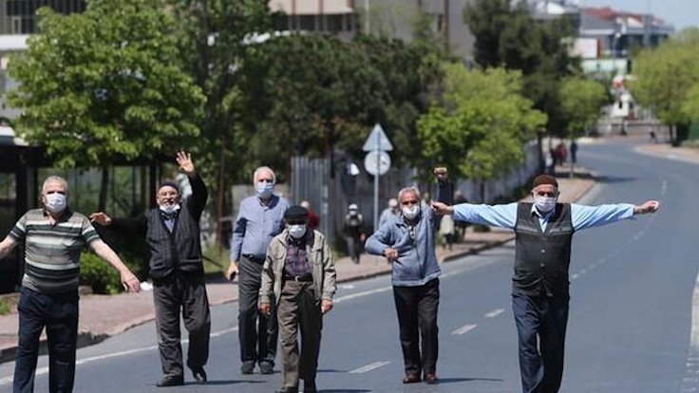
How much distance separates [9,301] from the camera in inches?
1053

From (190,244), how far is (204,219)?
96.6 ft

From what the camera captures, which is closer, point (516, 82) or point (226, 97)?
point (226, 97)

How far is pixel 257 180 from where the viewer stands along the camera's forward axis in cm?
1652

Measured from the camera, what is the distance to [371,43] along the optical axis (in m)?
57.2

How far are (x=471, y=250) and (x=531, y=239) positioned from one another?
1482 inches

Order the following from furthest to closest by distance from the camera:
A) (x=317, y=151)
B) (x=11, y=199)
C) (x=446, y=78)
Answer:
(x=446, y=78), (x=317, y=151), (x=11, y=199)

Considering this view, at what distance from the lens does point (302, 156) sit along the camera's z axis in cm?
5256

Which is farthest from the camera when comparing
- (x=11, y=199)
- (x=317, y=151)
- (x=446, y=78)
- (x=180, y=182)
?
(x=446, y=78)

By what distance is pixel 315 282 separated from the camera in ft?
48.6

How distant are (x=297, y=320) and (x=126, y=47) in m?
19.1

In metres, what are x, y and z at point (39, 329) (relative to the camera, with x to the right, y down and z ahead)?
(-2.34, 1.01, 13.14)

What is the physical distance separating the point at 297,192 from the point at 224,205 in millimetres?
2540

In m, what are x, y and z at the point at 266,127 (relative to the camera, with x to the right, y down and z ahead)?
(-2.46, -2.04, 51.56)

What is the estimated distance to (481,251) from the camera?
5209cm

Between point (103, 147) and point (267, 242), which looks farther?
point (103, 147)

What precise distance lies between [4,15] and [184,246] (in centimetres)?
5260

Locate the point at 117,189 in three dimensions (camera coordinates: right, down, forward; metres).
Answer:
(-4.42, -0.14, 33.19)

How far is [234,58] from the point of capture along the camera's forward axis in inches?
1778

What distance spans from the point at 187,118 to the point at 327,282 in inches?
774

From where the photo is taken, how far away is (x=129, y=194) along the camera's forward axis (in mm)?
33344

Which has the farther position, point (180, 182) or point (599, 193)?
point (599, 193)

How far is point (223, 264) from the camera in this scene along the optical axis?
38.8m
